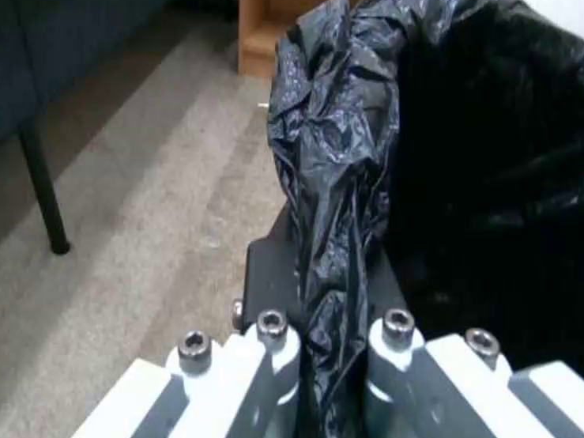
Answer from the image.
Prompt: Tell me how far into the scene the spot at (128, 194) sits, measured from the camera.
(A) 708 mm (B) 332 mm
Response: (A) 708 mm

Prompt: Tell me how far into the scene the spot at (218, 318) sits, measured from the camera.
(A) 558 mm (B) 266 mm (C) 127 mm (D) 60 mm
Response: (A) 558 mm

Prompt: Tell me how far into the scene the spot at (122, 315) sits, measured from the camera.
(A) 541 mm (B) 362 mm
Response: (A) 541 mm

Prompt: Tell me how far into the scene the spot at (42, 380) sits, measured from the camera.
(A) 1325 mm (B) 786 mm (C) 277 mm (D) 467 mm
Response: (D) 467 mm

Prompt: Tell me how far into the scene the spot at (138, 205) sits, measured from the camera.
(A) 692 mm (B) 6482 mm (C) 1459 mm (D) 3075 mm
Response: (A) 692 mm

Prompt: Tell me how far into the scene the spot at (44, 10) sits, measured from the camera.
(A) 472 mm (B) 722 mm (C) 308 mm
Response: (A) 472 mm

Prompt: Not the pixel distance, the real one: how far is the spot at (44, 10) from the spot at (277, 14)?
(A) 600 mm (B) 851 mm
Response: (B) 851 mm

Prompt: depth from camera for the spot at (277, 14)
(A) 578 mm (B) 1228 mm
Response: (B) 1228 mm

